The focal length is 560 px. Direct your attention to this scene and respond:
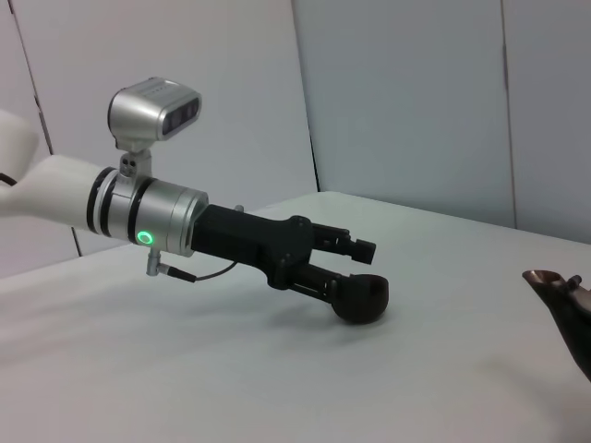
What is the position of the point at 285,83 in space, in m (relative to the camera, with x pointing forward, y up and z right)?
(0.918, 0.229, -0.026)

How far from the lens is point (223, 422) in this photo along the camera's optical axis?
0.364 meters

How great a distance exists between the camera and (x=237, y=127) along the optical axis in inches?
35.10

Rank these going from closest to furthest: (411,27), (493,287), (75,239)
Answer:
(493,287)
(411,27)
(75,239)

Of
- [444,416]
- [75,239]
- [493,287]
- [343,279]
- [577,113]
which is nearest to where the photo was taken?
[444,416]

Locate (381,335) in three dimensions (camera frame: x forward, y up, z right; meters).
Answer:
(0.446, -0.090, 0.064)

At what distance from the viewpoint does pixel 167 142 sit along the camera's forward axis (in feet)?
2.757

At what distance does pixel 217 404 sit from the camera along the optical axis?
0.385 metres

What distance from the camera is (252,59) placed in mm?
882

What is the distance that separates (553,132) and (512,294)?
0.668ft

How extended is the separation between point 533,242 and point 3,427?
0.510 m

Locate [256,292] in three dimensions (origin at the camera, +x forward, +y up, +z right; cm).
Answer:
(57.3, -7.1, -4.7)

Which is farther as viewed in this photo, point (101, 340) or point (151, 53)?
point (151, 53)

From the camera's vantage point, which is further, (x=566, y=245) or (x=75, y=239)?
(x=75, y=239)

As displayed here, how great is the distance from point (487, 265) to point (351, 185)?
0.392 meters

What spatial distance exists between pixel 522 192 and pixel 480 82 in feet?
0.442

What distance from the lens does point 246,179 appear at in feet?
3.004

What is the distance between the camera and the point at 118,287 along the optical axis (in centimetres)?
65.0

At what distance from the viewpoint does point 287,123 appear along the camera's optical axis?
3.063 feet

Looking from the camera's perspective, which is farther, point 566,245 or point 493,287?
point 566,245

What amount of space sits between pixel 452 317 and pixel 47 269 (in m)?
0.562

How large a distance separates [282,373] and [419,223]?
1.203ft

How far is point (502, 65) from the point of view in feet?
2.018
